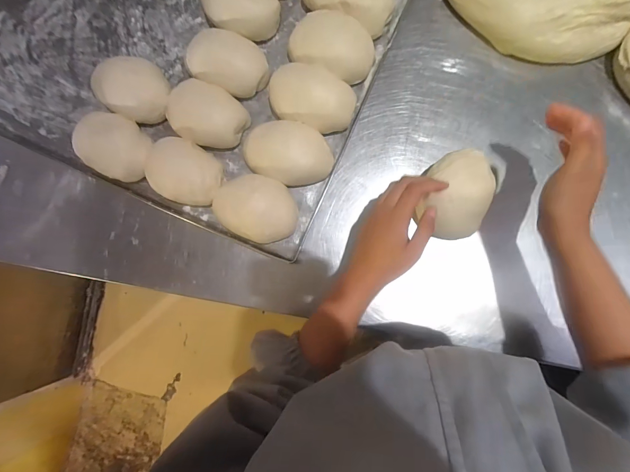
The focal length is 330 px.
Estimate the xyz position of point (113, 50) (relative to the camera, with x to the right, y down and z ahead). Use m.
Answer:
(-0.343, -0.317, 0.593)

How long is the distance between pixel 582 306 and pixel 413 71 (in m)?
0.39

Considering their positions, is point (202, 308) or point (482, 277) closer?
point (482, 277)

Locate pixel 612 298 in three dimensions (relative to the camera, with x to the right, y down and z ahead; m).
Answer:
(0.288, 0.060, 0.311)

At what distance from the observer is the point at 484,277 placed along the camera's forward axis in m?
0.49

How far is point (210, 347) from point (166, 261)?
1008 millimetres

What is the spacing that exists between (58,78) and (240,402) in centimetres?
63.5

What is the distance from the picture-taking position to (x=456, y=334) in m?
0.49

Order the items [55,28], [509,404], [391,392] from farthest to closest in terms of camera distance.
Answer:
1. [55,28]
2. [391,392]
3. [509,404]

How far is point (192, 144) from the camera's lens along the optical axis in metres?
0.51

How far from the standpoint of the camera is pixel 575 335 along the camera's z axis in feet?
1.10

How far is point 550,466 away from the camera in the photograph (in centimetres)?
16.9

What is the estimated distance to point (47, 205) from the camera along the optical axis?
0.59 m

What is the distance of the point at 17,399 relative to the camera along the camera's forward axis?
4.419 ft

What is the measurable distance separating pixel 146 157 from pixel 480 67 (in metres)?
0.52

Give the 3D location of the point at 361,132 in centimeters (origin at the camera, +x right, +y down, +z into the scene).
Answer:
(7.2, -15.9, 51.2)

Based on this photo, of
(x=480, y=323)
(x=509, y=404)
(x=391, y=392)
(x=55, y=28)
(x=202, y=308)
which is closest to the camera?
(x=509, y=404)

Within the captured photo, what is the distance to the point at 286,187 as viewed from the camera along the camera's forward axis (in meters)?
0.49

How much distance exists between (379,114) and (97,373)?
5.542 ft

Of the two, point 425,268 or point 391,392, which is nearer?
point 391,392

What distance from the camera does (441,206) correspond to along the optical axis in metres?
0.42

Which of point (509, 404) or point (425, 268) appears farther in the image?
point (425, 268)

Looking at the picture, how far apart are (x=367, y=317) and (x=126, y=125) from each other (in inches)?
18.63
